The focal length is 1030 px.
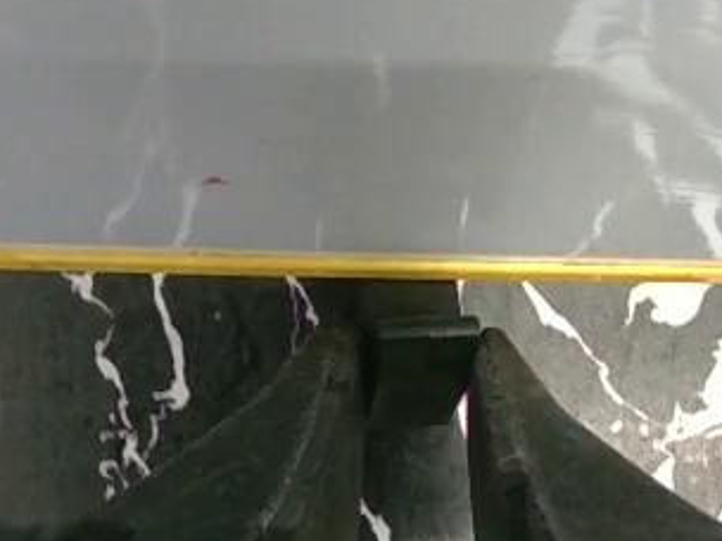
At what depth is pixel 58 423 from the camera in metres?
0.159

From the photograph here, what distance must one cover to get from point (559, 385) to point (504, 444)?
0.228ft

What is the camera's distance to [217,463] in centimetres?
9.3

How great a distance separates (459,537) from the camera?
0.167 metres

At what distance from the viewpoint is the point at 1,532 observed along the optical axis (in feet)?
0.113

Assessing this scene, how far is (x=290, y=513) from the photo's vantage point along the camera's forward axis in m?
0.081

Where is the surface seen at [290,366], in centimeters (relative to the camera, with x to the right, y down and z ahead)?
(-0.8, 1.1, 12.3)

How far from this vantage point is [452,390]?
147 mm

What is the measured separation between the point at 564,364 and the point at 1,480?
0.289 feet

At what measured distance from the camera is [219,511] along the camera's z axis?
0.082 m

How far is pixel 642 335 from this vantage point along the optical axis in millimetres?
163

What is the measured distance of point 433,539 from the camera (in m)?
0.166

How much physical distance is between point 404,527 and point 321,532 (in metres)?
0.093

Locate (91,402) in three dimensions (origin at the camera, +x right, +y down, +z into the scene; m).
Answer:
(-0.040, 0.020, 0.159)

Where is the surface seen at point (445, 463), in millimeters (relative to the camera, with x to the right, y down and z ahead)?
(14, 31, 165)
